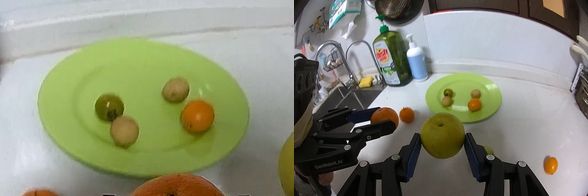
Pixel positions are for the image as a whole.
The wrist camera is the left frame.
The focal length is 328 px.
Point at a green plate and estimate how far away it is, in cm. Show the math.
Position in the image: (73, 100)
Endpoints: (38, 95), (249, 122)
Span in pixels = √((249 − 38)² + (122 − 95)²) = 213 px
Actual span ≈ 21.9 cm
Depth = focal length × actual span / span in pixels = 328 × 21.9 / 213 = 33.7 cm
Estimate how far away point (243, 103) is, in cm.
35.2
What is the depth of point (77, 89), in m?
0.345
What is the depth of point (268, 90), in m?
0.417
